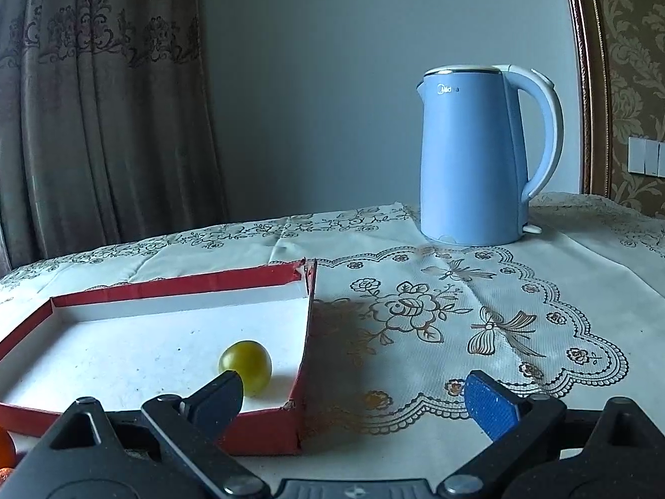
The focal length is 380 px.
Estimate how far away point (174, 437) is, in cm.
7.0
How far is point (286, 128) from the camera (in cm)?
117.7
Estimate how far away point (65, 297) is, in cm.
33.5
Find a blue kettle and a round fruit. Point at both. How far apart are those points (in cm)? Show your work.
Blue kettle: at (478, 190), depth: about 43.3 cm
Round fruit: at (247, 357), depth: about 21.9 cm
Offset in the image plane: about 27.0 cm
Depth offset = 43.3 - 21.9 = 21.4 cm
Total distance = sqrt(offset in the image plane^2 + depth offset^2) = sqrt(27.0^2 + 21.4^2) = 34.5 cm
